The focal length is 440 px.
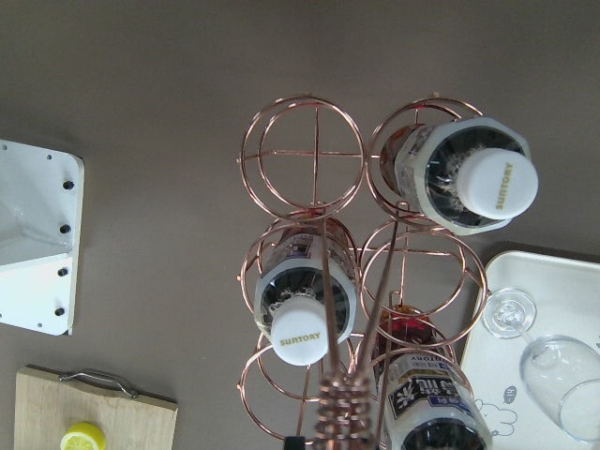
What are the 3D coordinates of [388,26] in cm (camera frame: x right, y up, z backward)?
(9.9, 22.6, -49.1)

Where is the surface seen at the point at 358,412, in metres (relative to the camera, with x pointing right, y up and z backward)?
(0.021, -0.069, -0.161)

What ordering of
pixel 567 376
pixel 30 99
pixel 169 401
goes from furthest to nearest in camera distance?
pixel 169 401 > pixel 30 99 > pixel 567 376

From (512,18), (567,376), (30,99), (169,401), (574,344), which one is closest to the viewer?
(567,376)

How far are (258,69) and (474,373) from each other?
1.577 feet

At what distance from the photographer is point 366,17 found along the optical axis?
0.490 m

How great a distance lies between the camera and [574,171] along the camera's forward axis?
0.513 m

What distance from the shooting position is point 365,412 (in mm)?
162

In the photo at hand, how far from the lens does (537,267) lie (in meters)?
0.543

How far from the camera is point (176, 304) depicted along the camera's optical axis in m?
0.596

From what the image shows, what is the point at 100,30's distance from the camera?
516 mm

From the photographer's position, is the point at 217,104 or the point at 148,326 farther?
the point at 148,326

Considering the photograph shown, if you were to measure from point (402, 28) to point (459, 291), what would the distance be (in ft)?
1.069

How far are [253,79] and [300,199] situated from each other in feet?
0.504

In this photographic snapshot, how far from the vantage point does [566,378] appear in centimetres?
38.3

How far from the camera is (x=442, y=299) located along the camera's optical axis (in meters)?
0.565

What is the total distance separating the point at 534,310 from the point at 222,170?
43.4 centimetres

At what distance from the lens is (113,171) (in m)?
0.557

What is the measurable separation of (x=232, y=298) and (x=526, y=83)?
44.4 centimetres

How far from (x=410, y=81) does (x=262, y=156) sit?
0.632ft

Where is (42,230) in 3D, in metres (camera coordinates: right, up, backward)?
(-0.336, -0.003, -0.567)
